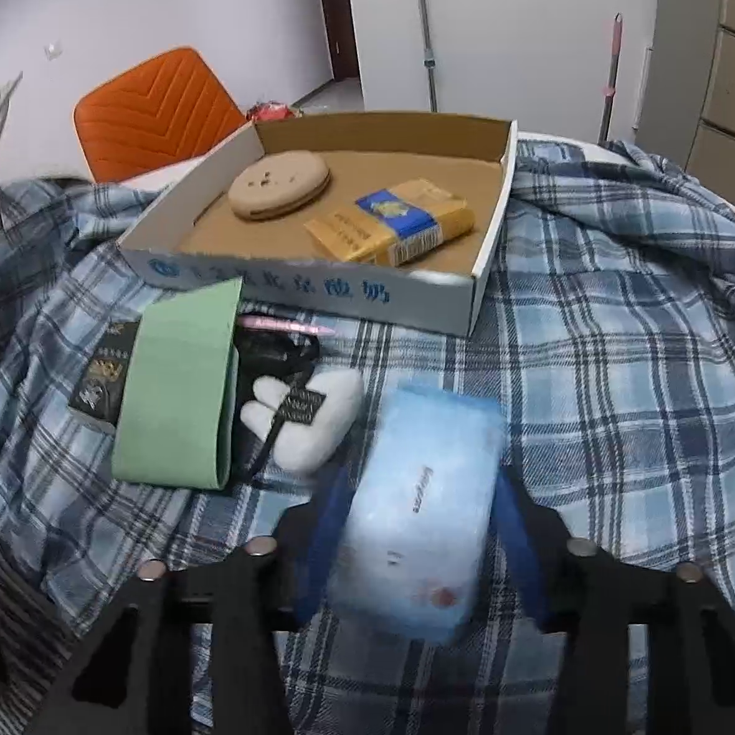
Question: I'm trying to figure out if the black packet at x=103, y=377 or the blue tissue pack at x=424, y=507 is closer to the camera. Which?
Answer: blue tissue pack

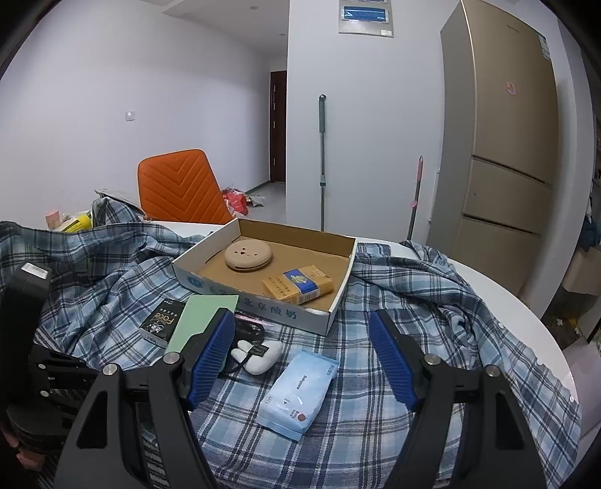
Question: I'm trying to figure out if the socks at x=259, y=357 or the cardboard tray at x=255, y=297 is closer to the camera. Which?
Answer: socks

